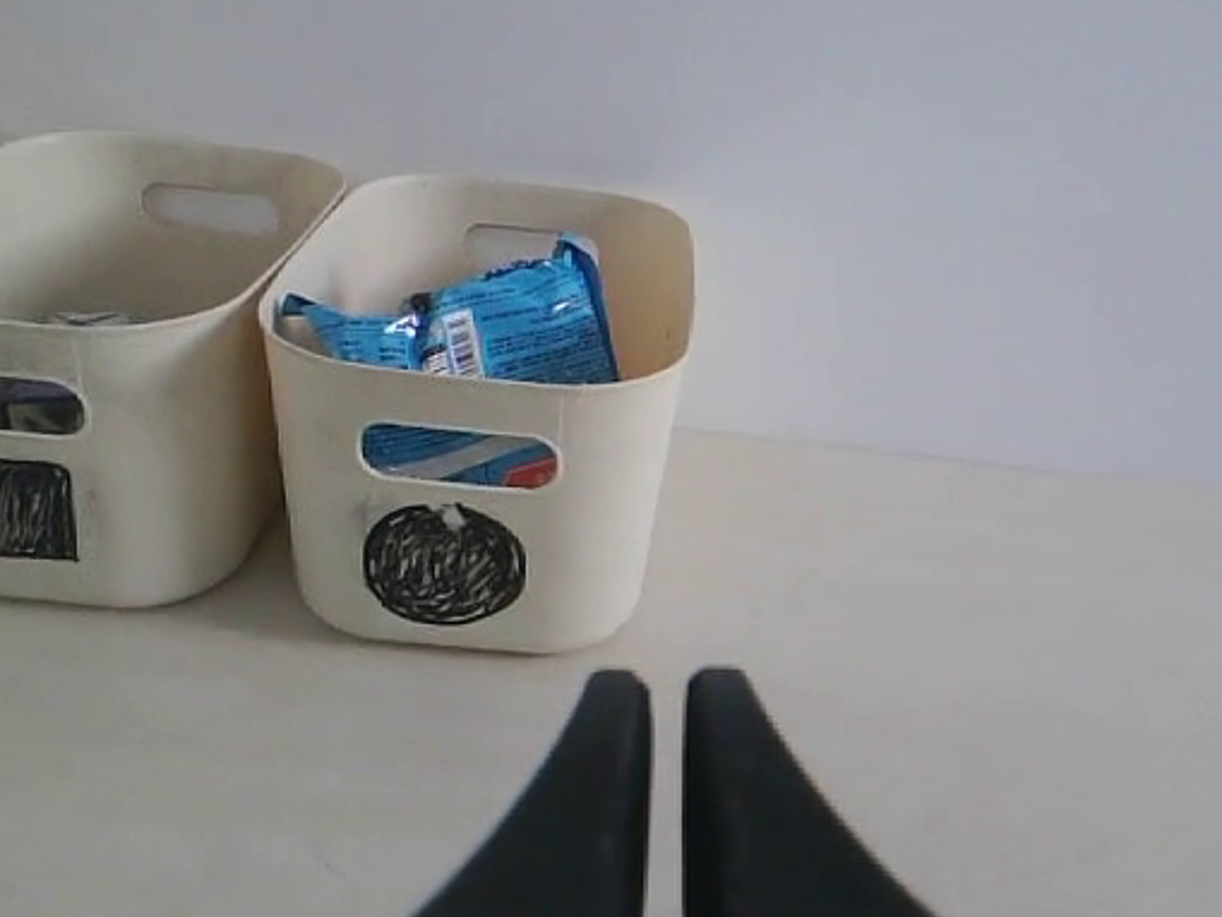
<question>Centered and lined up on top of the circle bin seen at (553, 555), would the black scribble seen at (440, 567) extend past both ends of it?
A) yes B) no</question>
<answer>B</answer>
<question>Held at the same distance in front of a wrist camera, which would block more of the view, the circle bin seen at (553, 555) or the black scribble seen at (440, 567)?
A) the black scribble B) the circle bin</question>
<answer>B</answer>
